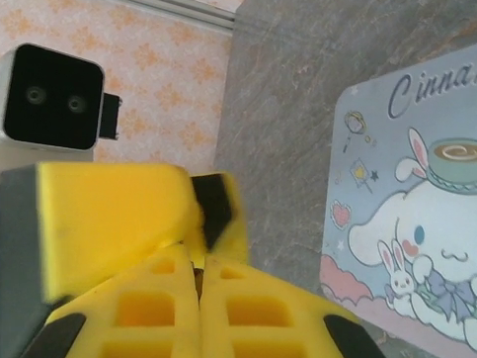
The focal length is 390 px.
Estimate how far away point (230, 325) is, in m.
0.06
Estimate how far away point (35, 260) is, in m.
0.09
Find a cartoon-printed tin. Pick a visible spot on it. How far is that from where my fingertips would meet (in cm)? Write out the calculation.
Where the fingertips would meet: pixel (206, 271), depth ≈ 9.3 cm
Cartoon-printed tin: pixel (419, 258), depth ≈ 16.9 cm
Ahead = object depth - fingertip depth = 16.9 - 9.3 = 7.6 cm
Right of the fingertips ≈ 9.5 cm
Down from the fingertips ≈ 2.3 cm
Straight-line distance = √(ahead² + right² + down²) = √(7.6² + 9.5² + 2.3²) = 12.4 cm
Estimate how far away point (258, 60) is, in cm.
60.6
